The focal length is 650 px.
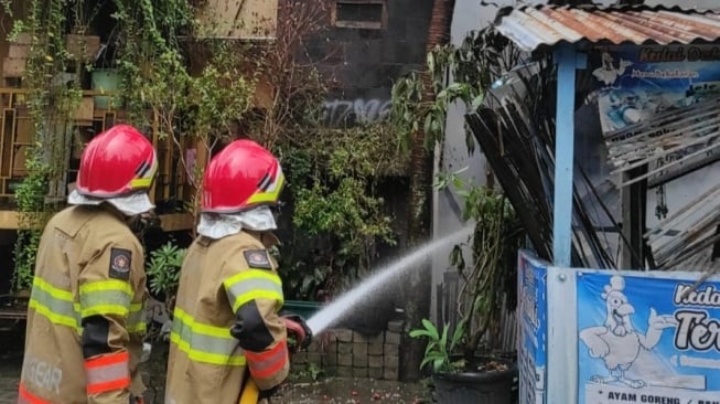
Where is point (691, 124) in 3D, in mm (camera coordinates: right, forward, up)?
(2116, 4148, 496)

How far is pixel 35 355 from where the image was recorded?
288cm

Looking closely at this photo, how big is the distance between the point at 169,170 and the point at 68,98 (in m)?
1.36

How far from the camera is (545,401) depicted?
157 inches

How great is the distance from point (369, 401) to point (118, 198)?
3.81m

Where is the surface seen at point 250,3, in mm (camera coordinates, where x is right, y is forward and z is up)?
(-1287, 7672, 2333)

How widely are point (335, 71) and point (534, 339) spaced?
4.35m

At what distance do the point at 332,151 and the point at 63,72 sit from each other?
3.01 metres

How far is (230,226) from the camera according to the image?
9.20ft

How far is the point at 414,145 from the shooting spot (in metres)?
6.35

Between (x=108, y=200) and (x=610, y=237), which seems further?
(x=610, y=237)

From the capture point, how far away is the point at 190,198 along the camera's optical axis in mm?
8078

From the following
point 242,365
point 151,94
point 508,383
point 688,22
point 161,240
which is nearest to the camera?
point 242,365

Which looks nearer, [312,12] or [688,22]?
[688,22]

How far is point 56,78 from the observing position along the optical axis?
272 inches

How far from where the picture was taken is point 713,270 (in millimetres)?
3781

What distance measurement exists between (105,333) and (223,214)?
67 cm

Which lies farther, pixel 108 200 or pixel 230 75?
pixel 230 75

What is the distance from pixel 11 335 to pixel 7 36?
12.0 feet

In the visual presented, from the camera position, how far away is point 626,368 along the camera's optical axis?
152 inches

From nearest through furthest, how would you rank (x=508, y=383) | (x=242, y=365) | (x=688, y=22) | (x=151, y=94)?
(x=242, y=365) → (x=688, y=22) → (x=508, y=383) → (x=151, y=94)

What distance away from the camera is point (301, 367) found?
6672 millimetres

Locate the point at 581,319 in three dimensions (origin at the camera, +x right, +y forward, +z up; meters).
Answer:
(1.33, 3.91, -0.71)
